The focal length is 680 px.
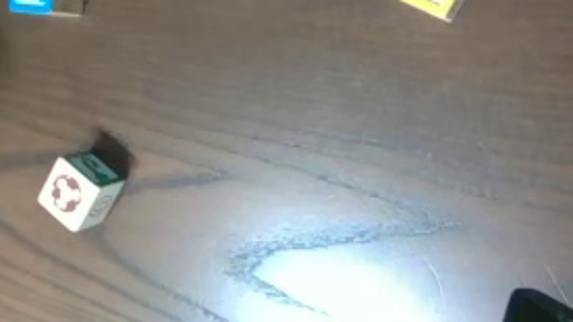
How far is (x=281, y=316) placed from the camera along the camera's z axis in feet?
1.16

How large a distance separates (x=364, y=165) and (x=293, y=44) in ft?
0.22

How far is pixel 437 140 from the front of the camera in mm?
318

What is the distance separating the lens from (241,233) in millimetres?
354

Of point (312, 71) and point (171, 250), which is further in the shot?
point (171, 250)

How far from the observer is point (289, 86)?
0.34m

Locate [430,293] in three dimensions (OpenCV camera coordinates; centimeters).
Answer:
(6.3, 5.9, 32.8)

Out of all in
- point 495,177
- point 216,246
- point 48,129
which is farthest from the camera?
point 48,129

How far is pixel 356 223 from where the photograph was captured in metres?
0.33

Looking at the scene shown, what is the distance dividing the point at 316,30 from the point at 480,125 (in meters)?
0.08

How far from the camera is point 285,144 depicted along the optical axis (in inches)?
13.41

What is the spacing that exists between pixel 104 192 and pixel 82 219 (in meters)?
0.02

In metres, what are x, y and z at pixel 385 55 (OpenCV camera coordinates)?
(0.044, -0.049, 0.320)

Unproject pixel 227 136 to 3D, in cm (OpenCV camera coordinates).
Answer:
(-3.1, -1.3, 35.0)

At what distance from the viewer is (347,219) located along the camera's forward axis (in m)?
0.34

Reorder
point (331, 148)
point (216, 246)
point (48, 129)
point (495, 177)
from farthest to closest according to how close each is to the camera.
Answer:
point (48, 129) → point (216, 246) → point (331, 148) → point (495, 177)

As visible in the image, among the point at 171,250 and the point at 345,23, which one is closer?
the point at 345,23

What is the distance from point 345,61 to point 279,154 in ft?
0.18

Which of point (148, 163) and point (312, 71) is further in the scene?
point (148, 163)

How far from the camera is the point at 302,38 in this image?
33.1cm

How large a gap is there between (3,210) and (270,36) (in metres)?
0.21

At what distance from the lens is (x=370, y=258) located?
1.097 feet

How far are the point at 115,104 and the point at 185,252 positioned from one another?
0.296ft
